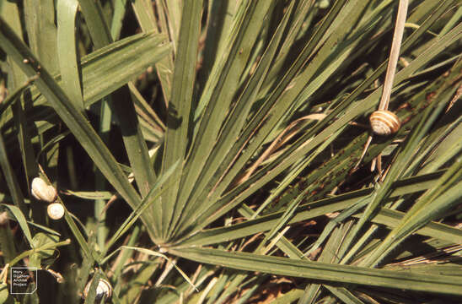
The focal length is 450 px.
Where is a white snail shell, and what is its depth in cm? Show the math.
Location: (384, 122)
Opposite edges: (369, 119), (400, 125)
Span in pixels = sqrt((400 - 369)^2 + (125 - 119)^2) = 32 px
Physical span ≈ 1.8 cm
Depth = focal length * physical span / span in pixels = 450 * 1.8 / 32 = 25.3 cm
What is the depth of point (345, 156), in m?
0.274
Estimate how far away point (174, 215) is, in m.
0.276
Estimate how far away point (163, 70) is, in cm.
30.6
